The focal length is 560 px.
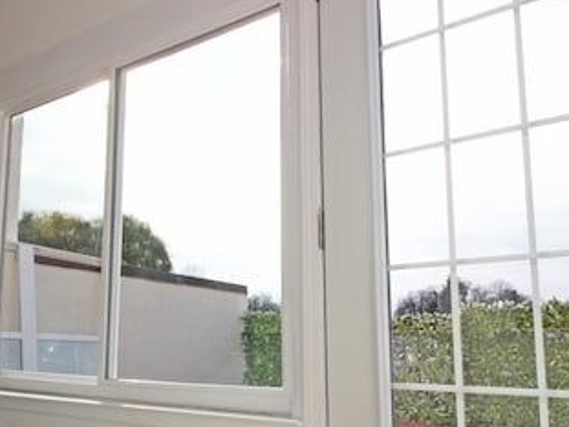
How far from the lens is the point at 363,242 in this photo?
134 centimetres

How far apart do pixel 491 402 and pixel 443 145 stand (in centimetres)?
56

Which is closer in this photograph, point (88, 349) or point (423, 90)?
point (423, 90)

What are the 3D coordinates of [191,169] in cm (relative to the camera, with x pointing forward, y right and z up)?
(178, -30, 13)

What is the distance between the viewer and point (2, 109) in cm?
229

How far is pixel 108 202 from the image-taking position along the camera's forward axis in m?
1.89

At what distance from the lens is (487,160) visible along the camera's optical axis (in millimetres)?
1272

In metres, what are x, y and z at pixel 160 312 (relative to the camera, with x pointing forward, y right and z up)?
(1.72, -0.40, -0.32)

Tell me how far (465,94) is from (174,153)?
90cm

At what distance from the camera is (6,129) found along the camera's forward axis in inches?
90.2

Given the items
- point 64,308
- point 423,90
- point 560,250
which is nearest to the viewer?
point 560,250

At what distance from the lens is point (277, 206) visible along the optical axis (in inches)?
61.8

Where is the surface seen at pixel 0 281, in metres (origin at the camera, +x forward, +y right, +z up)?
(2.15, -1.17, -0.27)

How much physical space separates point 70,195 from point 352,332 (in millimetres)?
1295

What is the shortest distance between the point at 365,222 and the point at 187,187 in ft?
2.17

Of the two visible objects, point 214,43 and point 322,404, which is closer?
point 322,404

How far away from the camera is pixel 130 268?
1.82m

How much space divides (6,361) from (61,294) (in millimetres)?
380

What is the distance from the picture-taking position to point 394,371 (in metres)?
1.26

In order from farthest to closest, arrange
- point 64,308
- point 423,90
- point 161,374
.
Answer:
1. point 64,308
2. point 161,374
3. point 423,90

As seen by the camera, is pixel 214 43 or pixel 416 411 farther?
pixel 214 43

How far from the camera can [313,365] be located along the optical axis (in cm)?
132

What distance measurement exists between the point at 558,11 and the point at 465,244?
49cm
